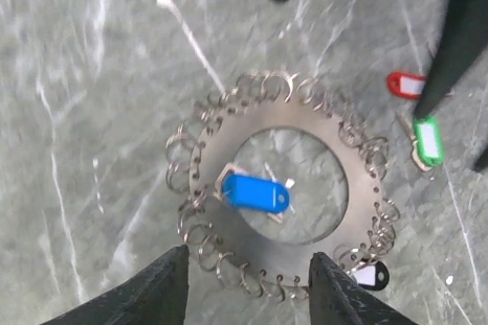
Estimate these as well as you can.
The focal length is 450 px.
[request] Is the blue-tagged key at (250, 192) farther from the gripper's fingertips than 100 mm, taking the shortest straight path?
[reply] yes
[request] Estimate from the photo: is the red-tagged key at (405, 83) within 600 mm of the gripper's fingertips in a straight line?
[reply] yes
